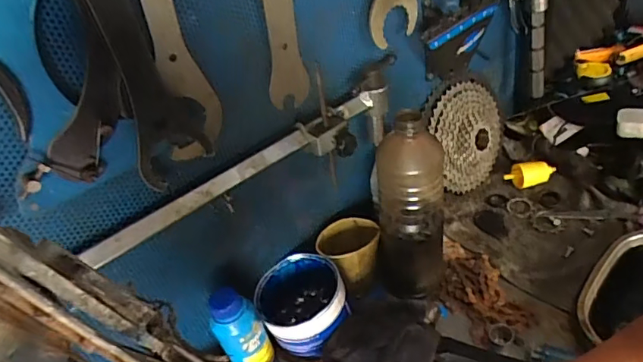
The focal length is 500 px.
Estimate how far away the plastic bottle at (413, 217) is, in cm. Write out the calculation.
Opposite edges: (411, 110), (406, 299)
Actual size ≈ 22.4 cm
Size in the image = √((411 - 406)² + (299 - 110)²) = 189 px
Depth = focal length × actual size / size in the image = 500 × 22.4 / 189 = 59.3 cm
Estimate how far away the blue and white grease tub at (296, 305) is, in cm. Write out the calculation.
Opposite edges: (301, 252), (301, 358)
Actual size ≈ 12.6 cm
Size in the image = 358 - 252 = 106 px
Depth = focal length × actual size / size in the image = 500 × 12.6 / 106 = 59.4 cm
